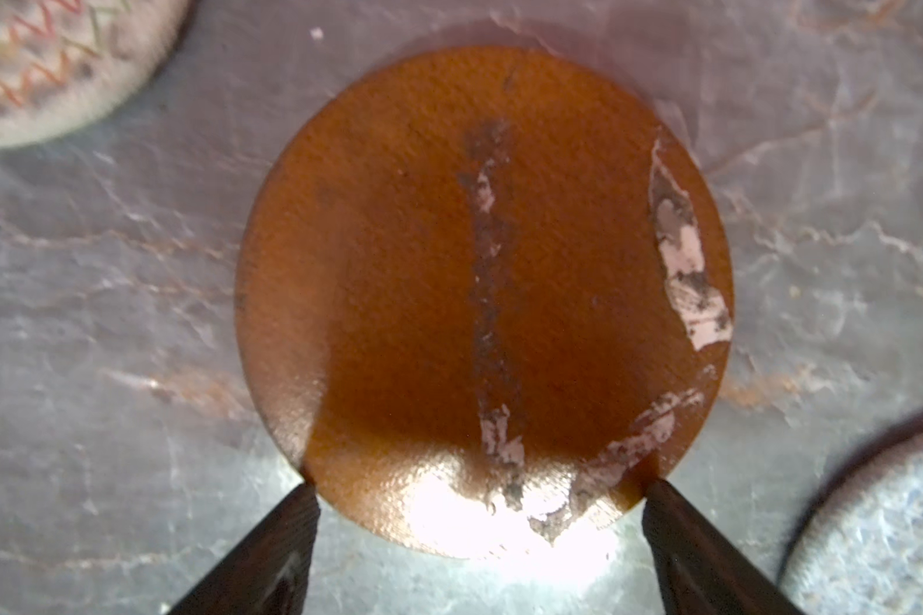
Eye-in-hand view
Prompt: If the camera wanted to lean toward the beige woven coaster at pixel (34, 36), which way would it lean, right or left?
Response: Left

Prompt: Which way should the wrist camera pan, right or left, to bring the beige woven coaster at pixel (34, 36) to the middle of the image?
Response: Left

